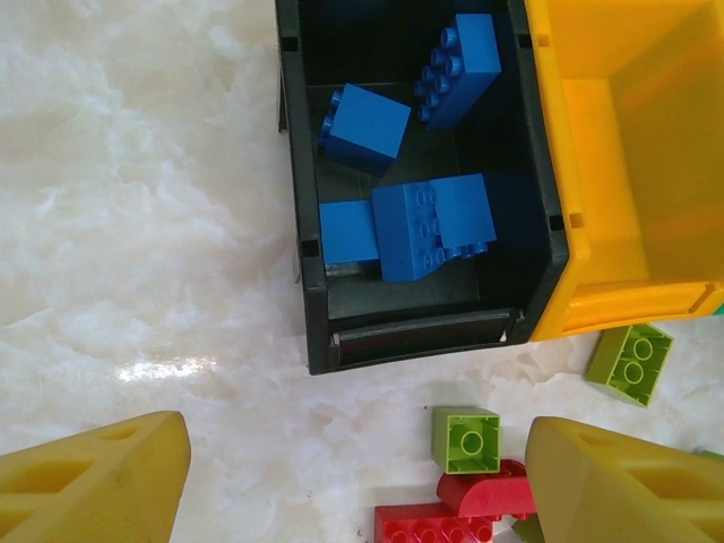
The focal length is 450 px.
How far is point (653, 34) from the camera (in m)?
0.256
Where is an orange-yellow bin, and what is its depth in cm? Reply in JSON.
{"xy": [631, 68], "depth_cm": 27.6}
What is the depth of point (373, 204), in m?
0.226
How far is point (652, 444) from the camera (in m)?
0.077
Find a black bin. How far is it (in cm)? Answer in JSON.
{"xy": [487, 300], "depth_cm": 26.3}
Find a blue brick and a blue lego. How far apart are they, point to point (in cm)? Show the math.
Blue brick: at (347, 223), depth: about 22.9 cm
Blue lego: at (464, 67), depth: about 21.9 cm
Difference in the image plane: about 9.6 cm
Depth difference = 22.9 - 21.9 = 1.0 cm
Total distance = sqrt(difference in the image plane^2 + depth difference^2) = sqrt(9.6^2 + 1.0^2) = 9.7 cm
